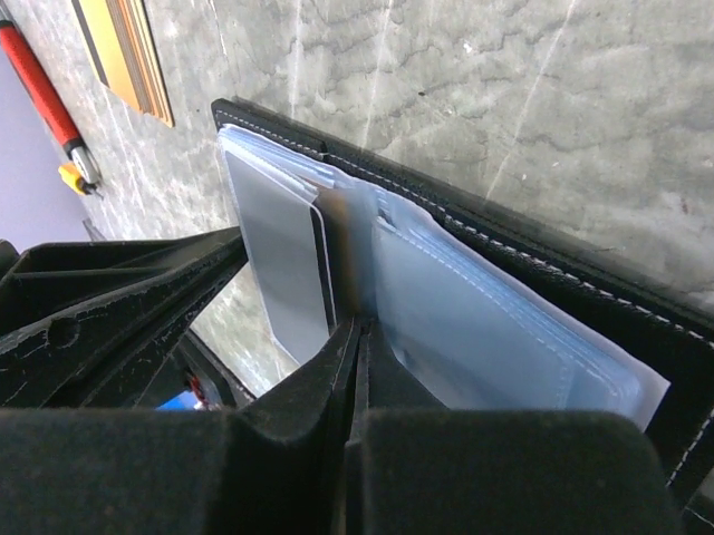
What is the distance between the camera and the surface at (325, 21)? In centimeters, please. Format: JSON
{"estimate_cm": 10.8}
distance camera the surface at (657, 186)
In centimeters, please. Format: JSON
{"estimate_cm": 6.8}
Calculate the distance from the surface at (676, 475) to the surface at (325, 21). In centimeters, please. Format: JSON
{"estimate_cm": 11.5}
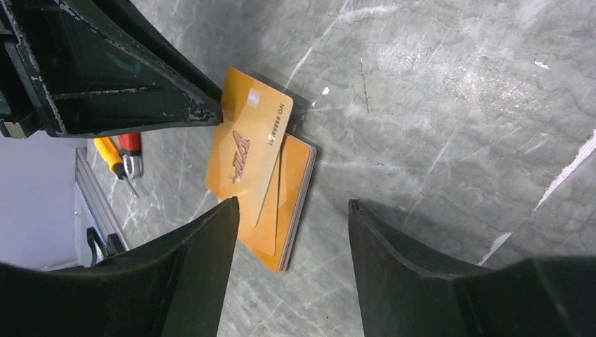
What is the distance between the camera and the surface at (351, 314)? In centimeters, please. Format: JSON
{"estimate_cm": 16.3}
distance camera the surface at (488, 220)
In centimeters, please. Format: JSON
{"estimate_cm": 11.3}
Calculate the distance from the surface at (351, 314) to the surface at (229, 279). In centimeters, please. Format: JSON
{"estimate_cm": 11.8}
